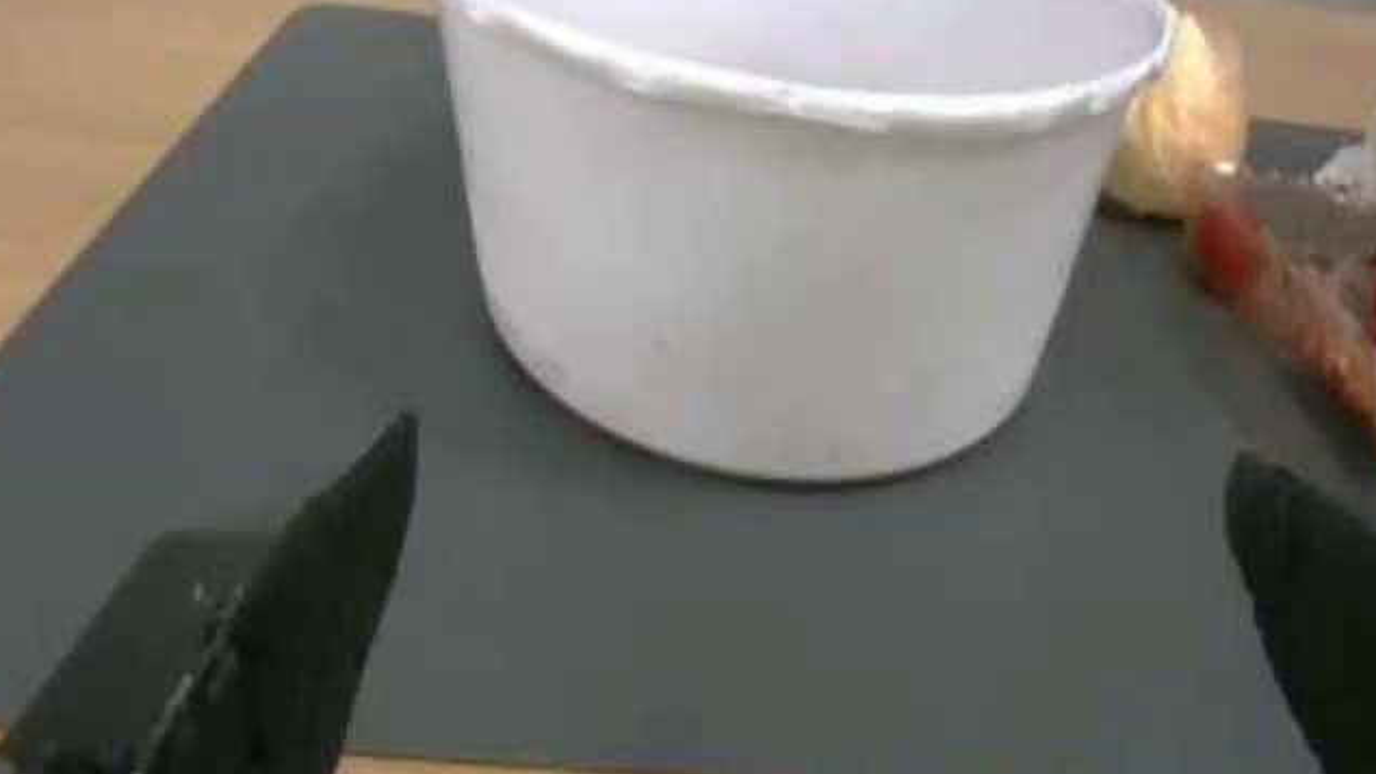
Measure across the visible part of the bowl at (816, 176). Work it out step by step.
Actual span ~ 18.3 cm
Opposite edges: (449, 84), (1082, 243)
Span in pixels = sqrt((1082 - 449)**2 + (243 - 84)**2) = 653 px
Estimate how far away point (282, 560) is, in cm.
9.7
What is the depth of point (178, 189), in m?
0.397
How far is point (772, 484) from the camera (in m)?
0.311
